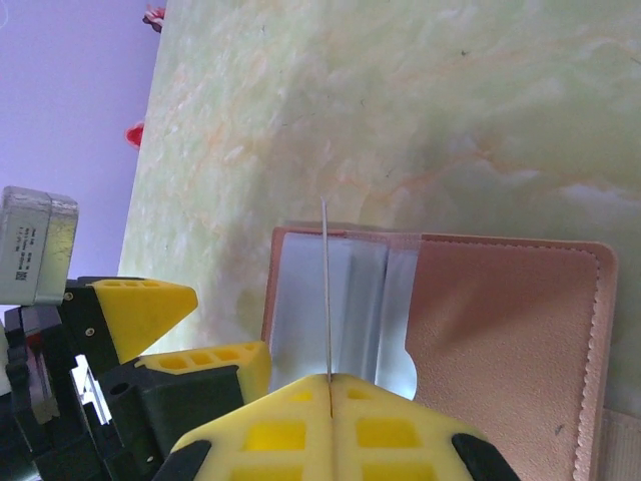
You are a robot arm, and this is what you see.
- camera distance: the surface at column 291, row 68 less than the surface at column 267, row 358? Answer yes or no.
= no
- From the camera's point of view, is the surface at column 547, row 202 or the surface at column 81, row 214 farther away?
= surface at column 81, row 214
- Tell me if the surface at column 457, row 249 is farther away than the surface at column 255, row 360. Answer yes or no.
= no
- How far away does the surface at column 237, row 258 sit from the point where this was shot? [metres] Number only.
= 0.264
